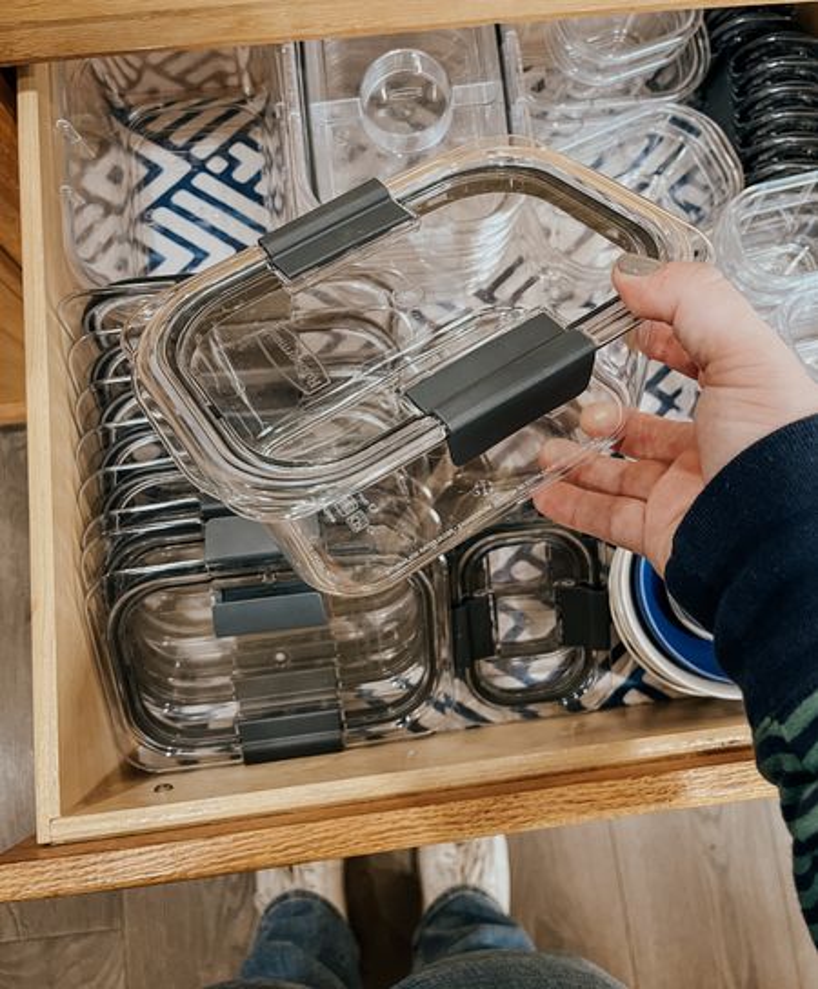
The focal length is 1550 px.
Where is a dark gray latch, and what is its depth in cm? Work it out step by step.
Location: (506, 384)
Edge pixels: (438, 419), (591, 340)
Apparent span = √((591 − 438)² + (419 − 340)²) = 172 px
True span ≈ 5.6 cm
Depth = focal length × true span / apparent span = 1550 × 5.6 / 172 = 50.5 cm
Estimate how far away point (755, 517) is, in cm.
50.9
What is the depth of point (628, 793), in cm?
56.1
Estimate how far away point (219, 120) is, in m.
0.705
